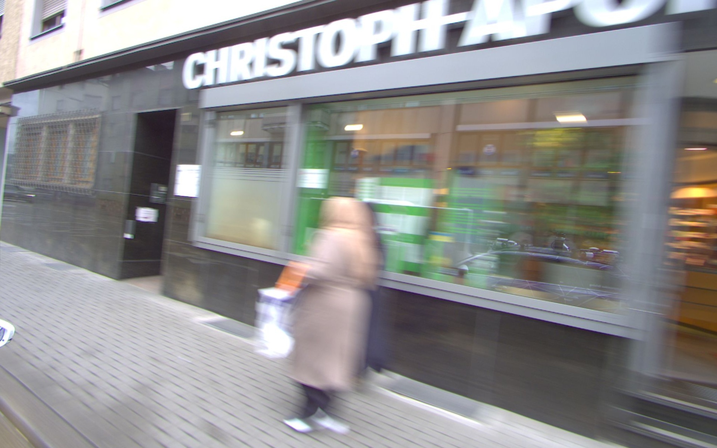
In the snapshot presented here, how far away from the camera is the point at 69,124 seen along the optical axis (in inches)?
297

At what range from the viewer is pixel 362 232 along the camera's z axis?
2.54 m

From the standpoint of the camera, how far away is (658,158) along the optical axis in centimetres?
268

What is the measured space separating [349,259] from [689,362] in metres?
4.44

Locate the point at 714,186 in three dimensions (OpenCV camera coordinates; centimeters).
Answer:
(588, -75, 612)

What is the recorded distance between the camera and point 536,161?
3.44 m

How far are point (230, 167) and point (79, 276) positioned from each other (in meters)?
3.91

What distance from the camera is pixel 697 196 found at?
641 centimetres

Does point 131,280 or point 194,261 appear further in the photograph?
point 131,280

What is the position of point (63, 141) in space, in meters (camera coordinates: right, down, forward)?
(-6.22, -1.86, 7.71)

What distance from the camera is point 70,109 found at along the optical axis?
762cm

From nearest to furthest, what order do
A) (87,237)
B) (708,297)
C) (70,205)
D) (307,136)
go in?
(307,136)
(708,297)
(87,237)
(70,205)

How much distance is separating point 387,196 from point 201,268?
285 cm

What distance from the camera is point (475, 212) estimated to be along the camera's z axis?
3747mm

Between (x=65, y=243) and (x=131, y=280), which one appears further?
(x=65, y=243)

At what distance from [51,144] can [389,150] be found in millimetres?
8201

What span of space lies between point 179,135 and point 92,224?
113 inches

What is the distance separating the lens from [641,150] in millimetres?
2639

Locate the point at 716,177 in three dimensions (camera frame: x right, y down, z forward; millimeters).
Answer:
(6037, -925, 6247)

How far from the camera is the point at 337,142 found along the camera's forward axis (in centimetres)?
488

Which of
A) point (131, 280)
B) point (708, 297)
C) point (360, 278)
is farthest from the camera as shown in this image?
point (131, 280)

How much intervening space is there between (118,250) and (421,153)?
5393 mm

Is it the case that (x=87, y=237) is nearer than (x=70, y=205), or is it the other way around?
(x=87, y=237)
